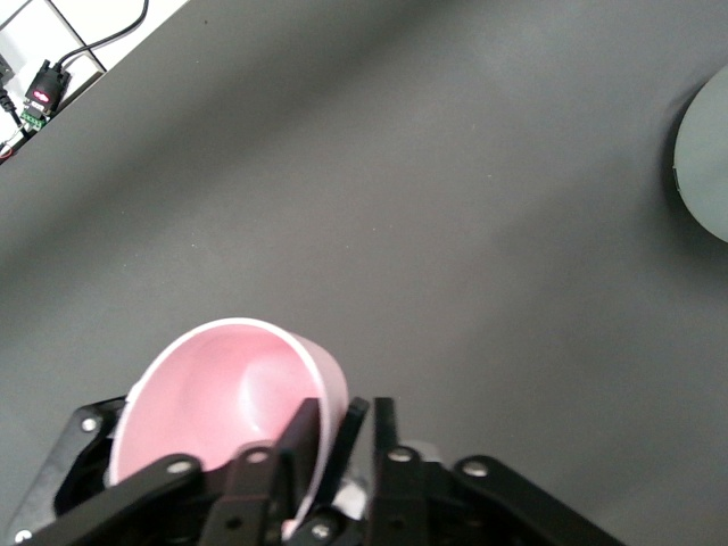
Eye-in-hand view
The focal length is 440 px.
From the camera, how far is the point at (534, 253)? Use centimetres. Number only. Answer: 58.3
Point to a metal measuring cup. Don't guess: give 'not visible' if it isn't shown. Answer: not visible
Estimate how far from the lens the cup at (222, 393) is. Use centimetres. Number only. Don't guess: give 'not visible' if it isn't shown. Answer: 19.6
